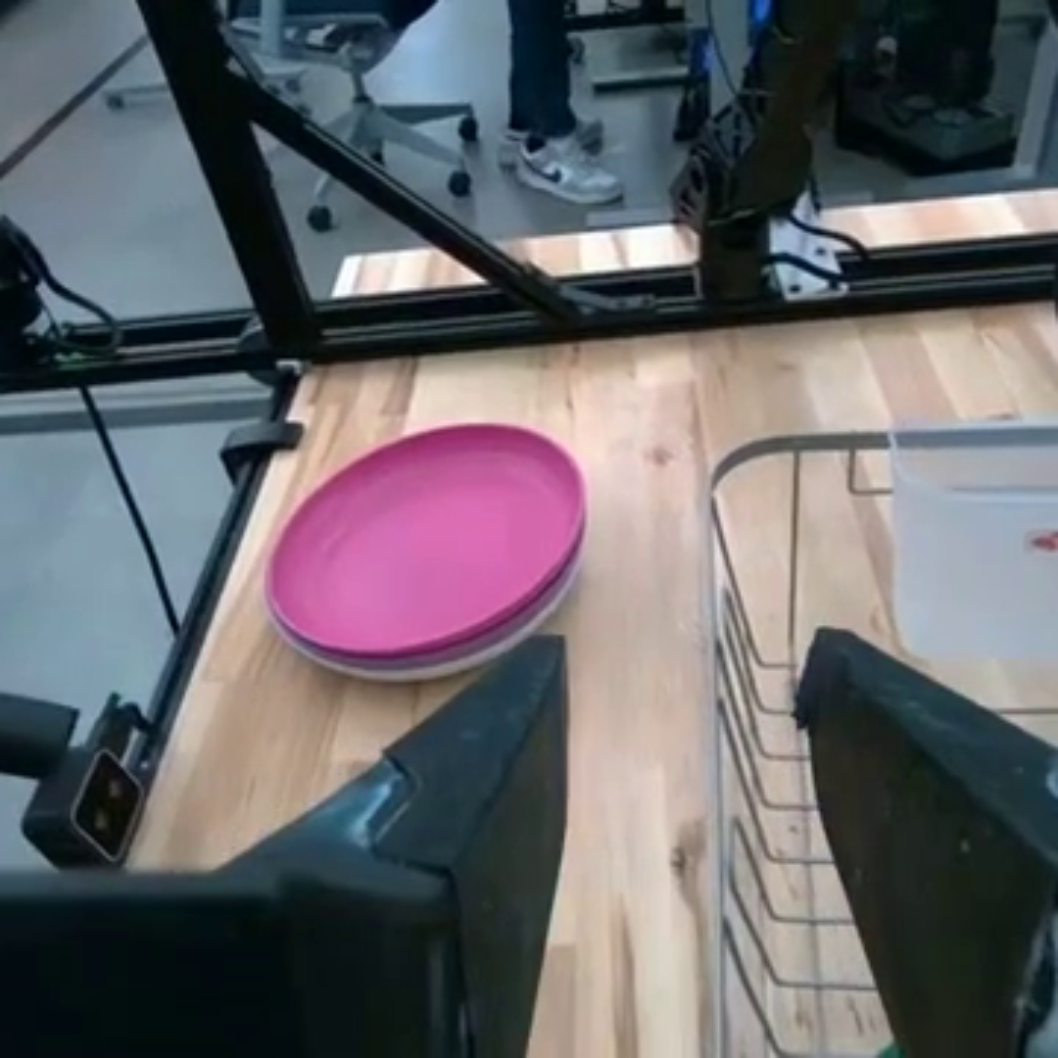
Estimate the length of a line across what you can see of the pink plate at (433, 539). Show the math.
True size ≈ 19.8 cm
Opposite edges: (276, 619), (578, 468)
Size in the image = √((578 − 276)² + (619 − 468)²) = 338 px
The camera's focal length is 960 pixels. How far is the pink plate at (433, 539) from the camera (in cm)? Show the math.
Depth = focal length × true size / size in the image = 960 × 19.8 / 338 = 56.2 cm
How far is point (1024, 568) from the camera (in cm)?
40.2
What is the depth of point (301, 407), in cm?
74.7
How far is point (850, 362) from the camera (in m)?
0.716
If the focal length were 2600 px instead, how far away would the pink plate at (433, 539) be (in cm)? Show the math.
Depth = focal length × true size / size in the image = 2600 × 19.8 / 338 = 152.3 cm
